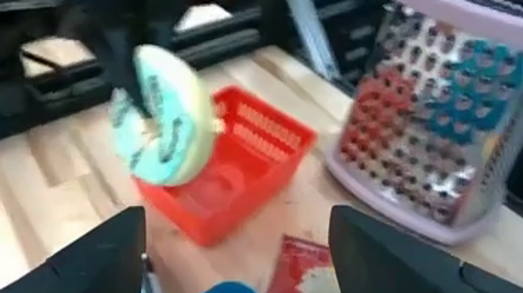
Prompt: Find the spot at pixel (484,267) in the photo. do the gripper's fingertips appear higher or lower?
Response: The gripper's fingertips are higher in the photo.

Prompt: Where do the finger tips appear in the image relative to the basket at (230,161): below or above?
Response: In the image, the finger tips are below the basket at (230,161).

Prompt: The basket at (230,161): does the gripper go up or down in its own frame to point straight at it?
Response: It's down in the gripper's frame.

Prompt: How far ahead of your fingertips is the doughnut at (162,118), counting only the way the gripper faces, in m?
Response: Still 0.150 metres.

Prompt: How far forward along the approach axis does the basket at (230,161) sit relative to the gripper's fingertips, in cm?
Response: 33.3 centimetres in the pointing direction.

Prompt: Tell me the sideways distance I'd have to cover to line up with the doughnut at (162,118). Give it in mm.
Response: Roughly 32 millimetres to the left.

